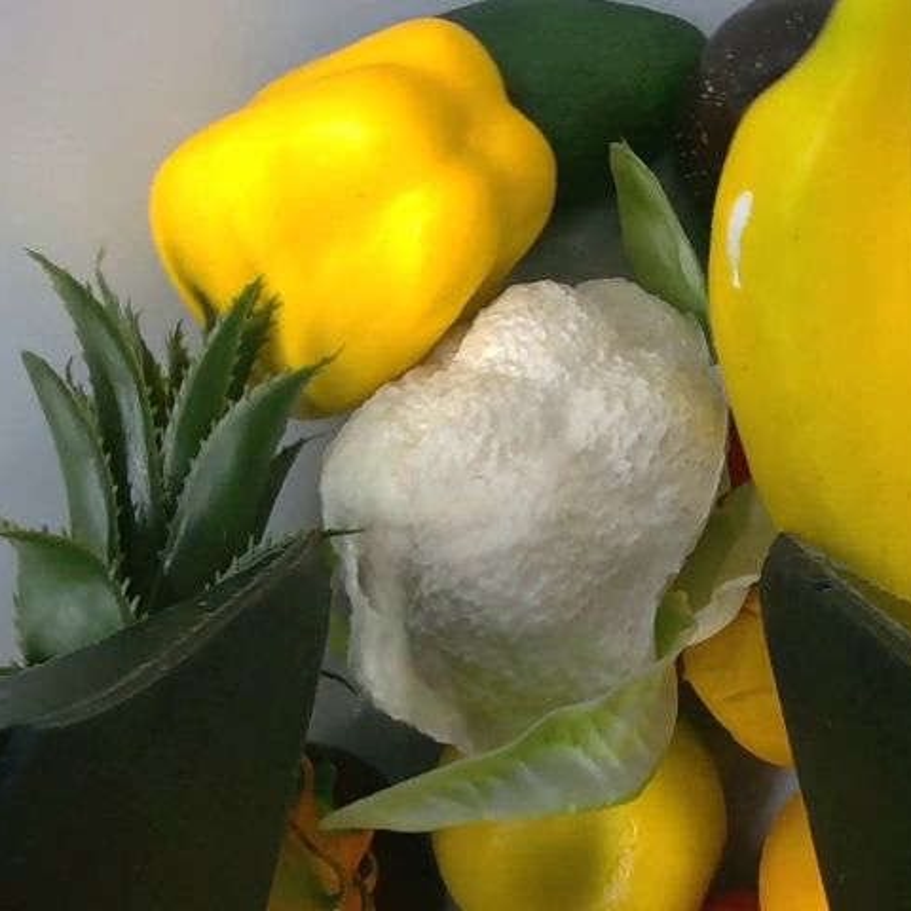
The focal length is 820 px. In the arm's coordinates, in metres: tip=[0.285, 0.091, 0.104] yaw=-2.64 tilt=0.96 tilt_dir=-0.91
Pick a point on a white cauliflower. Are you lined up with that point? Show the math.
White cauliflower: at (520, 469)
Going straight down, the gripper lands at: (545, 550)
Error right in the picture ≈ -0.003 m
Error up in the picture ≈ 0.014 m
Picture right, in the arm's axes = (cos(yaw), sin(yaw)) = (cos(-2.64), sin(-2.64)) = (-0.877, -0.481)
Picture up, in the arm's axes = (-sin(yaw), cos(yaw)) = (0.481, -0.877)
Move = error right × picture right + error up × picture up = -0.003 × (-0.877, -0.481) + 0.014 × (0.481, -0.877) = (0.009, -0.011) m
Target = tip + move = (0.285, 0.091) + (0.009, -0.011) = (0.294, 0.080) m
Distance to move = √(0.009² + (-0.011)²) = 0.014 m
Lined up (within 0.02 m)? 0.014 < 0.02, so yes
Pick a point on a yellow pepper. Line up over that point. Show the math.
Yellow pepper: at (359, 194)
Going straight down, the gripper lands at: (545, 550)
Error right in the picture ≈ -0.032 m
Error up in the picture ≈ 0.066 m
Picture right, in the arm's axes = (cos(yaw), sin(yaw)) = (cos(-2.64), sin(-2.64)) = (-0.877, -0.481)
Picture up, in the arm's axes = (-sin(yaw), cos(yaw)) = (0.481, -0.877)
Move = error right × picture right + error up × picture up = -0.032 × (-0.877, -0.481) + 0.066 × (0.481, -0.877) = (0.060, -0.042) m
Target = tip + move = (0.285, 0.091) + (0.060, -0.042) = (0.345, 0.049) m
Distance to move = √(0.060² + (-0.042)²) = 0.073 m
Lined up before the move (within 0.02 m)? 0.073 ≥ 0.02, so no
